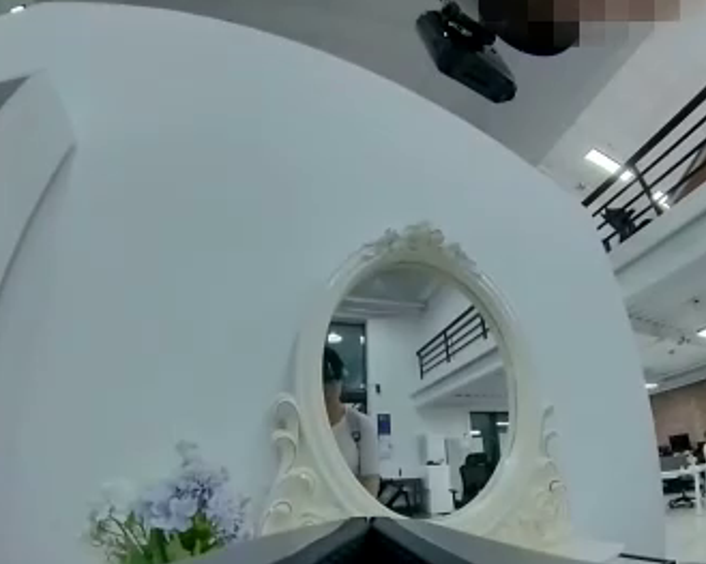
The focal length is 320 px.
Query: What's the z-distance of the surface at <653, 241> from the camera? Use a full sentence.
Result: The surface at <653, 241> appears at a camera distance of 233.1 cm.
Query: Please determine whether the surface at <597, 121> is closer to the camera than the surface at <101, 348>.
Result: no
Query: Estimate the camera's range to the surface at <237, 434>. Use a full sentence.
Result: Looking through the camera, the surface at <237, 434> is about 50.0 cm away.
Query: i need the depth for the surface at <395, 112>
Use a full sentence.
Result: In camera coordinates, the surface at <395, 112> has a depth of 117.6 cm.
